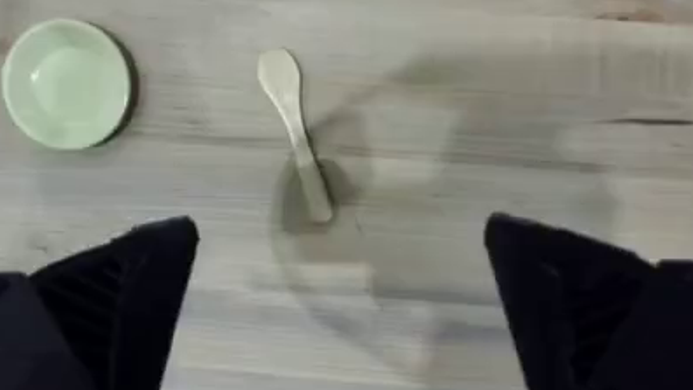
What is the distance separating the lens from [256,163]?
1.312 feet

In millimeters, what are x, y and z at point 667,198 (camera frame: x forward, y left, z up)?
(394, -196, -2)

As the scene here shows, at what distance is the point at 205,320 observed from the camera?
414mm

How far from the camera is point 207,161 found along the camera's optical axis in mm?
401

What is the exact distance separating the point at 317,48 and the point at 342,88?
0.094 feet

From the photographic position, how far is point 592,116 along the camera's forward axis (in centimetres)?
38.9

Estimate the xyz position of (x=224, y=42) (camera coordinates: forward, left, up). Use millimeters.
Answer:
(391, 75, 94)

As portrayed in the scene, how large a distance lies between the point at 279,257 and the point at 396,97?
12.5cm

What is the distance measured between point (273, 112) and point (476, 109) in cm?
12.4

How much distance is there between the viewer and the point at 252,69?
392 millimetres

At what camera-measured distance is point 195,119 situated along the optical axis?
0.40 metres

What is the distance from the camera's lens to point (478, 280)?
0.40 metres

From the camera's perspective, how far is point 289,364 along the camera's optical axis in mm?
416

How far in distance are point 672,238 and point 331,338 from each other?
220 millimetres
